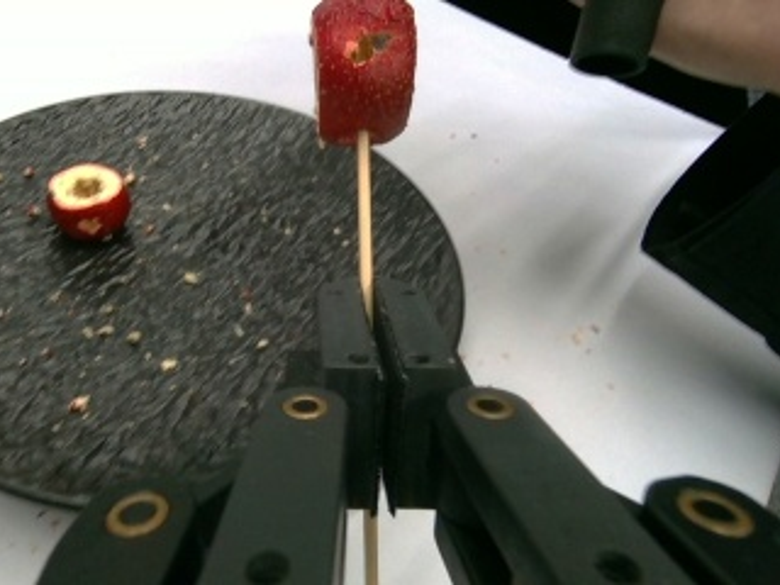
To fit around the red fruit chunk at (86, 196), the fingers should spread 3 centimetres.
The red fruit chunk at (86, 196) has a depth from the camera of 21 centimetres.
